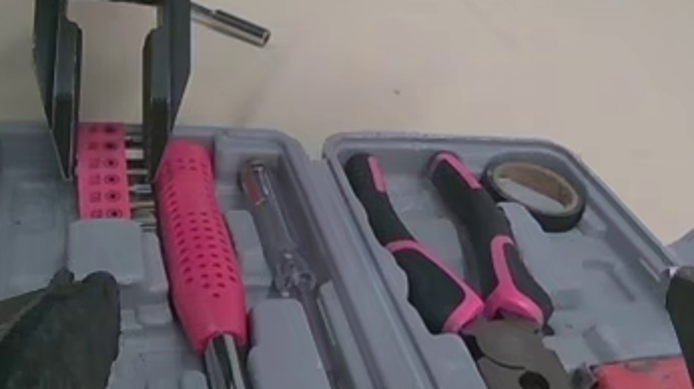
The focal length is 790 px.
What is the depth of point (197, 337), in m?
0.218
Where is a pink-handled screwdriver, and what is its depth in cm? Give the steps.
Pixel: (209, 301)
Edges: (182, 325), (244, 310)
Size in pixels = sqrt((244 - 182)^2 + (325 - 310)^2) = 64 px
Physical size: about 1.8 cm
Depth = focal length * physical size / size in pixels = 790 * 1.8 / 64 = 22.2 cm
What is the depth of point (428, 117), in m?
0.384
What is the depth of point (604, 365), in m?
0.233
